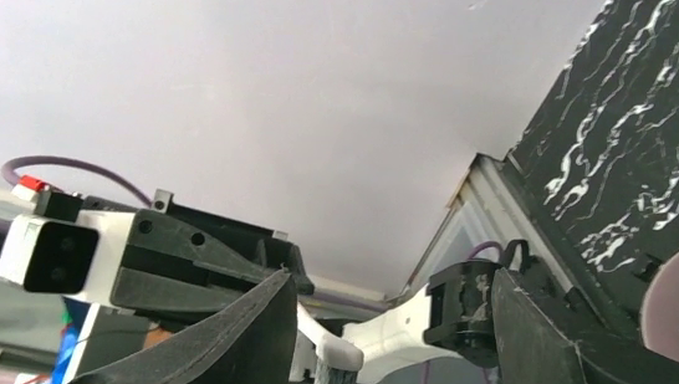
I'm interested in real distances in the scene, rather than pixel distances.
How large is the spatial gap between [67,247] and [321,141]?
1.476 feet

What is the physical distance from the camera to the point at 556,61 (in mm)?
678

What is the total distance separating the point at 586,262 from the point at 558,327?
0.46 metres

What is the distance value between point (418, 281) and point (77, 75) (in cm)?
54.1

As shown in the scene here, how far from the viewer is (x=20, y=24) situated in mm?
649

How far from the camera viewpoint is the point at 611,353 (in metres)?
0.08

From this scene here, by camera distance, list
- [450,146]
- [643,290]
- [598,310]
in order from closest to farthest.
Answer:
[643,290] < [598,310] < [450,146]

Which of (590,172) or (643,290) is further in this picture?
(590,172)

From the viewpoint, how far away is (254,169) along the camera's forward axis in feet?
2.49

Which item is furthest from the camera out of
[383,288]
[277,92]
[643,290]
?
[383,288]

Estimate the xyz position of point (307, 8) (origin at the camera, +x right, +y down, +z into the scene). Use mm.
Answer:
(-35, -217, 651)

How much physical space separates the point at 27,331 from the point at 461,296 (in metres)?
2.87

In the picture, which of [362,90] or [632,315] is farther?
[362,90]

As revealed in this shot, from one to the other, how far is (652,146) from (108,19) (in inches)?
23.53

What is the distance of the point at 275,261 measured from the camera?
35.5 centimetres

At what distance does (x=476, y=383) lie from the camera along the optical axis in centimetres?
60.7

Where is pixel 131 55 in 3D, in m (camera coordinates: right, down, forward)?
(-0.242, -0.161, 0.671)

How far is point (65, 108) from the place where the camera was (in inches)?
27.61

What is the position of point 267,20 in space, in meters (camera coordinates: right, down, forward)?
(-0.082, -0.202, 0.657)

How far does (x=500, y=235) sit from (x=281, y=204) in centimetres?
31.4

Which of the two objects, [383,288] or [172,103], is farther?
[383,288]

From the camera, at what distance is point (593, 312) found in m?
0.48

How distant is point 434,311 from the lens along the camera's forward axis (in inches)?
18.82
